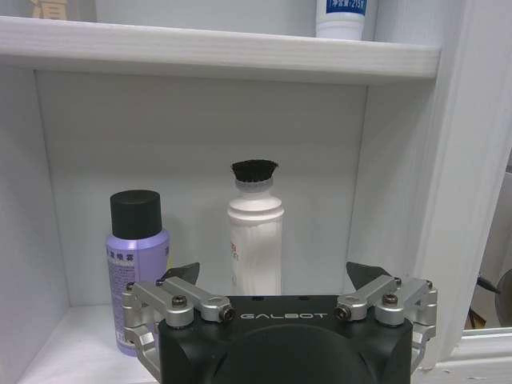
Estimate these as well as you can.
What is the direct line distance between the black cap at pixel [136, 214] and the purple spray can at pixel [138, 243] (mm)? 21 millimeters
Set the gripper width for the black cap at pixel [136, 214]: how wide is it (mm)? 33 millimeters
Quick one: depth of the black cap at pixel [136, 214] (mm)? 214 millimeters
